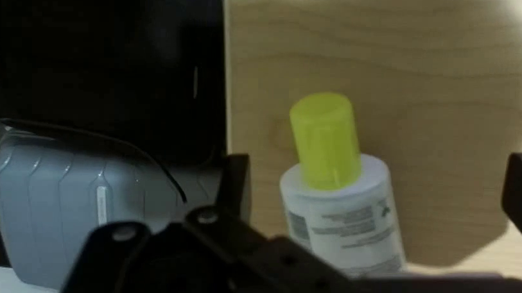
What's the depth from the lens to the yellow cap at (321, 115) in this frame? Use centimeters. Roughly 15.6 centimeters from the viewpoint.
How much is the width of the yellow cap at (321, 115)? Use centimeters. Roughly 2.1 centimeters.
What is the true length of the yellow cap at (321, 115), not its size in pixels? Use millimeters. Looks like 34 millimeters.
